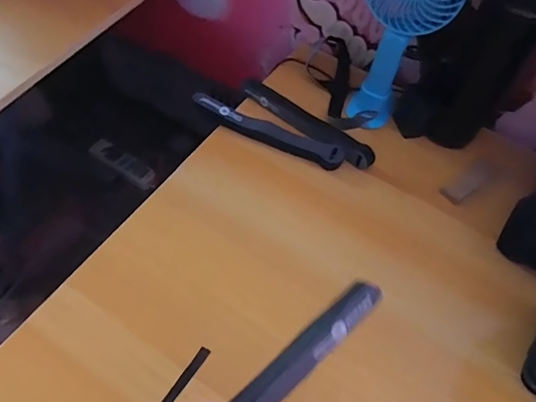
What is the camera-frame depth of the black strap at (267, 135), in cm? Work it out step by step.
Edge pixels: (192, 99), (343, 159)
True size parallel to the image plane ≈ 20.1 cm
Size in pixels = √((343 - 192)² + (159 - 99)²) = 162 px
Focal length ≈ 440 px
Distance from the camera = focal length × true size / size in pixels = 440 × 20.1 / 162 = 54.6 cm
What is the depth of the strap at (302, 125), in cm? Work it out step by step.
Edge pixels: (244, 81), (373, 163)
True size parallel to the image plane ≈ 19.4 cm
Size in pixels = √((373 - 244)² + (163 - 81)²) = 153 px
Distance from the camera = focal length × true size / size in pixels = 440 × 19.4 / 153 = 55.8 cm
